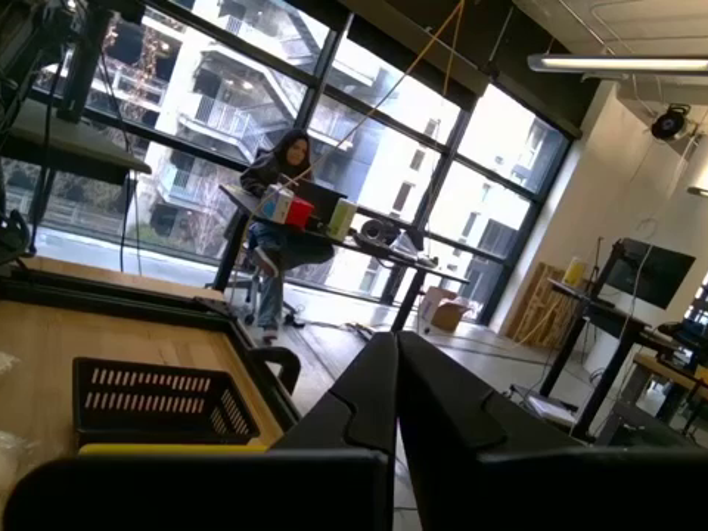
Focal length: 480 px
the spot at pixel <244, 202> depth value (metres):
2.5
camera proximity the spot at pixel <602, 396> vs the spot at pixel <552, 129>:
spot at pixel <602, 396>
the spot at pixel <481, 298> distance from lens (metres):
5.4
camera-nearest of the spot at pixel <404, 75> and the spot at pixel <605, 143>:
spot at pixel <404, 75>
